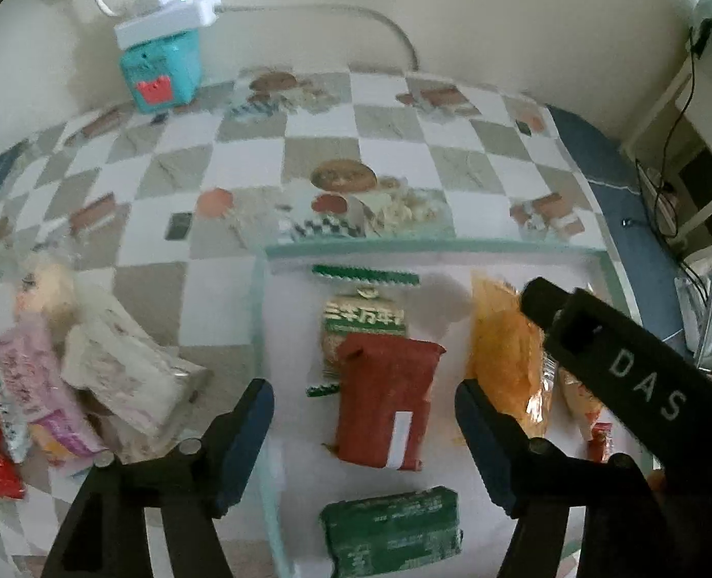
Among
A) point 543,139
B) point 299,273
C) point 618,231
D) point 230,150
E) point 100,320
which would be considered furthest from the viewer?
point 543,139

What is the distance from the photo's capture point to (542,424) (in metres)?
0.143

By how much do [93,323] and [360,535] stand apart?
185 mm

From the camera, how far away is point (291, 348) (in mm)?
181

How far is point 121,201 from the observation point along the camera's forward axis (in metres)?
0.212

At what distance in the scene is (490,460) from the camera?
7.5 centimetres

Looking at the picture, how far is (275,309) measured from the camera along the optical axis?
18.9 centimetres

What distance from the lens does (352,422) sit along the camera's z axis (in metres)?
0.136

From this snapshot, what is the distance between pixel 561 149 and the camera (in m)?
0.319

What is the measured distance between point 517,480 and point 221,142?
309 millimetres

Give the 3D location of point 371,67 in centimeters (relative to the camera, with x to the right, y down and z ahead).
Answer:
(1.8, -27.6, 32.0)

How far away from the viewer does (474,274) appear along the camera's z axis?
0.217 meters

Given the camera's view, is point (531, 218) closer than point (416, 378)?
No

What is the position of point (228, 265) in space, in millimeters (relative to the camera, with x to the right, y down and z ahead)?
(-86, -16, 201)

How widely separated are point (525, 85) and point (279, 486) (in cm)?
55.7

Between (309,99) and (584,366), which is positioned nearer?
(584,366)

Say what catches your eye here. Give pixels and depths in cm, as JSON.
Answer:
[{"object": "red packet", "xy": [384, 401], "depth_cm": 13.7}, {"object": "dark green packet", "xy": [393, 532], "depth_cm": 12.4}, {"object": "orange packet", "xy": [507, 354], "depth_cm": 15.7}, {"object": "green-topped biscuit packet", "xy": [363, 320], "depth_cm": 17.2}]

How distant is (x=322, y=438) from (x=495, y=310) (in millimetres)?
125
